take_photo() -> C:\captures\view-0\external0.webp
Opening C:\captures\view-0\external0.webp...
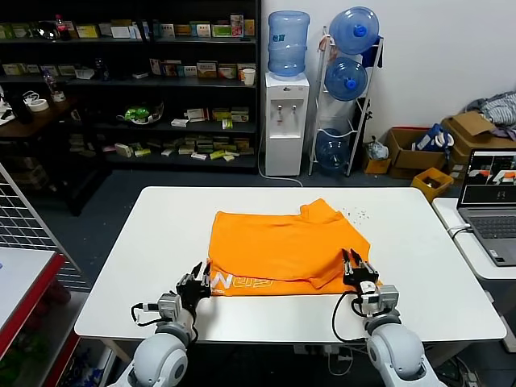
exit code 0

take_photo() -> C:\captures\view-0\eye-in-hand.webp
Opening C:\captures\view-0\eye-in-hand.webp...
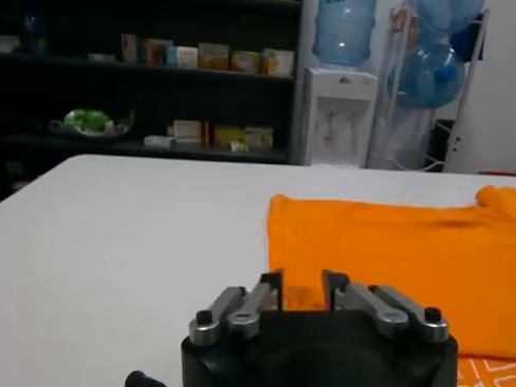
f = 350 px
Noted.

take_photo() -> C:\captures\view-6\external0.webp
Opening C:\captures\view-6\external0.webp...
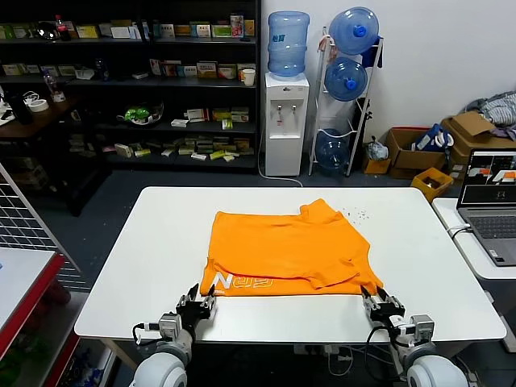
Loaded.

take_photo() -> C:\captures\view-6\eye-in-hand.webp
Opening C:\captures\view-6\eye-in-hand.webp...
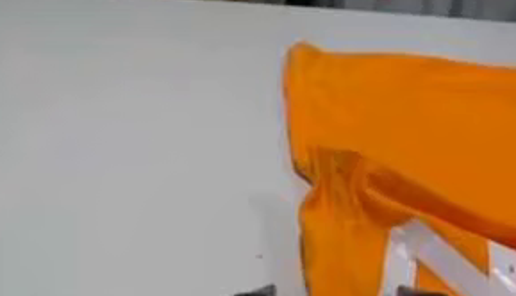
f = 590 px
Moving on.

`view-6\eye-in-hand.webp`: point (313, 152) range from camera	0.32 m
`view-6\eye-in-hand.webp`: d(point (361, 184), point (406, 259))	0.04 m
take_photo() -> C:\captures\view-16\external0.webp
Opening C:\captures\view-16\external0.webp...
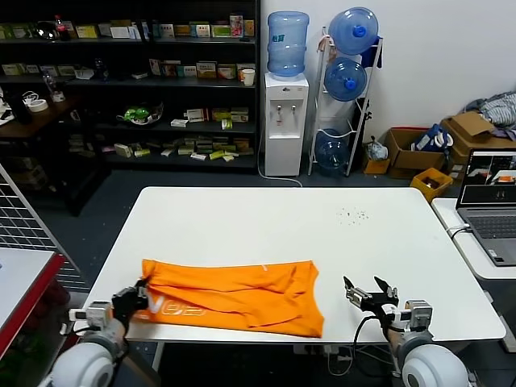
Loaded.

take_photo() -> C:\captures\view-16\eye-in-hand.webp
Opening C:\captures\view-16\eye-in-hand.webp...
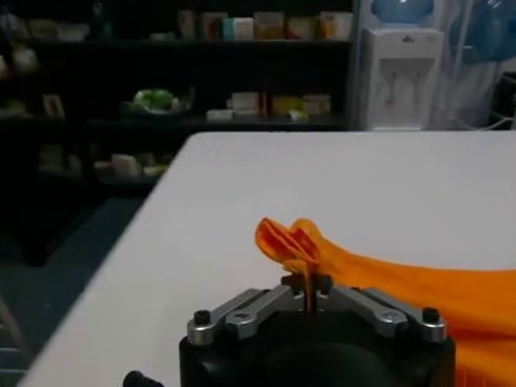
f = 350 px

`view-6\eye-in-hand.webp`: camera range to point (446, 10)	1.60 m
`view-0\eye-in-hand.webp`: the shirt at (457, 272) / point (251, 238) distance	0.23 m
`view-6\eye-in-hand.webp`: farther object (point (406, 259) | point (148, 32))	point (148, 32)
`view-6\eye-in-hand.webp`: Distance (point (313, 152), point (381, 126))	0.07 m
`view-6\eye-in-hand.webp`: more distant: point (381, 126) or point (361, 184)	point (381, 126)
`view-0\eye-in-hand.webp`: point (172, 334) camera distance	0.28 m
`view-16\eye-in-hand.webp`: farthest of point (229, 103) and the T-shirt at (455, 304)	point (229, 103)
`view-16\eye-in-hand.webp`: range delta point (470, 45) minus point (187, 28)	-0.35 m
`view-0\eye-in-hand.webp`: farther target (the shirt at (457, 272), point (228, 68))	point (228, 68)
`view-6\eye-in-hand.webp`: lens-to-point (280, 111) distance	0.40 m
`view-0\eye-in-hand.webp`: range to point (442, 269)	0.36 m
